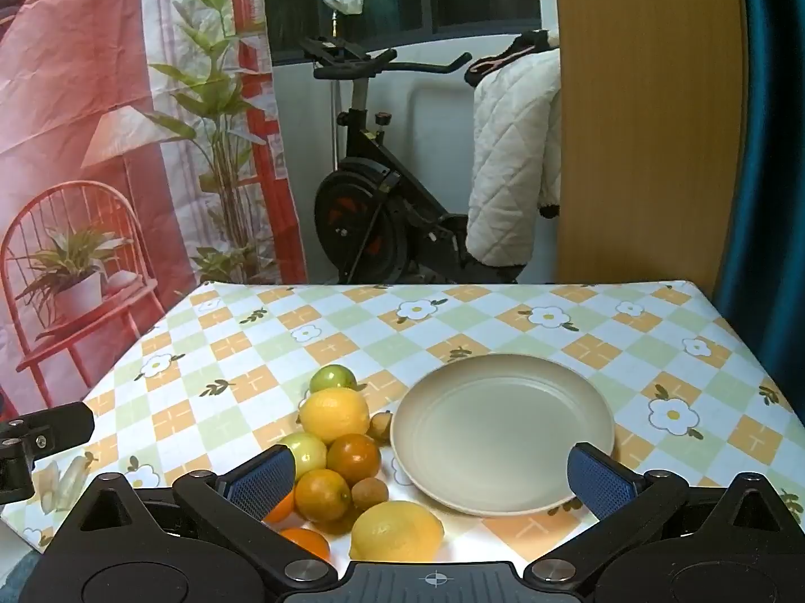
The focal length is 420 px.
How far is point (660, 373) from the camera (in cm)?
42.7
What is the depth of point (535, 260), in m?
1.291
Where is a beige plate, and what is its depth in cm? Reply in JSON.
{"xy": [501, 434], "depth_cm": 37.7}
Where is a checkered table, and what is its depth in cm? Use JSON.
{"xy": [665, 344], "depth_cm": 47.0}
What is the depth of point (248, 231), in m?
1.134
